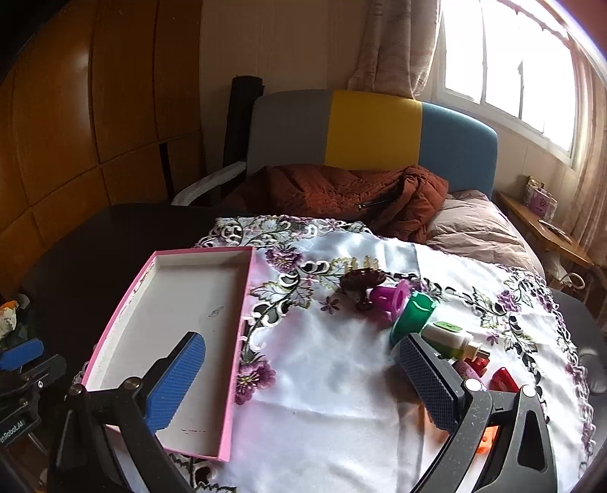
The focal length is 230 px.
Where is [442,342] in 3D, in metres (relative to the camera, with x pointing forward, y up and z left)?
(0.219, -0.087, -0.158)

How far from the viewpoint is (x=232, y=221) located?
0.455 meters

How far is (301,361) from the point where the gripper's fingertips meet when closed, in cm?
13.2

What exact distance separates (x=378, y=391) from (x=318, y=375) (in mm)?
68

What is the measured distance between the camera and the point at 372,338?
26.8 cm

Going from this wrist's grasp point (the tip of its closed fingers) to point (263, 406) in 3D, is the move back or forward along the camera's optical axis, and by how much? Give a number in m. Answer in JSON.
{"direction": "forward", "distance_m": 0.069}

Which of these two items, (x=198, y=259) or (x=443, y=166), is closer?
(x=198, y=259)

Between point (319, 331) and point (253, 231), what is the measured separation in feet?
0.823

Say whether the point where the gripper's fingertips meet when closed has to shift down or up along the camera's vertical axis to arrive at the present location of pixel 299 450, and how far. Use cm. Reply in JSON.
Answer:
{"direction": "down", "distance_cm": 13.2}

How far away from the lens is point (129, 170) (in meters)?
0.833

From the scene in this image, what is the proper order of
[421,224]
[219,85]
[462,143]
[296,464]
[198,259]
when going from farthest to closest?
1. [219,85]
2. [462,143]
3. [421,224]
4. [198,259]
5. [296,464]

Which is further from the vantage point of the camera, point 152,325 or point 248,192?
point 248,192

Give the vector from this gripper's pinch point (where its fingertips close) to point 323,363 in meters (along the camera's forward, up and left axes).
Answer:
(0.113, -0.072, -0.023)

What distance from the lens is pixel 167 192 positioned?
1135 mm

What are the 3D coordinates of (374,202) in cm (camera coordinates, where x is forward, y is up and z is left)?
(65.2, 18.6, -21.4)

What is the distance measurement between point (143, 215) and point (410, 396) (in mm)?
734

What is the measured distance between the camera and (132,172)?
2.802 ft

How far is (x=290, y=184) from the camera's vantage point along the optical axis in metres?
0.744

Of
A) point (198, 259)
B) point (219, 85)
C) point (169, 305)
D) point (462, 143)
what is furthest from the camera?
point (219, 85)

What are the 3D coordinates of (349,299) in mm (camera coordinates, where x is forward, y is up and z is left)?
(316, -48, -66)

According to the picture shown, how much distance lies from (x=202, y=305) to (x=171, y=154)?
117.7 cm

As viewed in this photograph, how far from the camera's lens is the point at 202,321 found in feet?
0.910

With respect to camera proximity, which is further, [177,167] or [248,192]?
[177,167]

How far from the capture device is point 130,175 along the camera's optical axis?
0.848 meters

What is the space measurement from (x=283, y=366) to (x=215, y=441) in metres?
0.111

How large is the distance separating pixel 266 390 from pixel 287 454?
0.072 metres

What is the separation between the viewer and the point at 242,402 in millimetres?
202
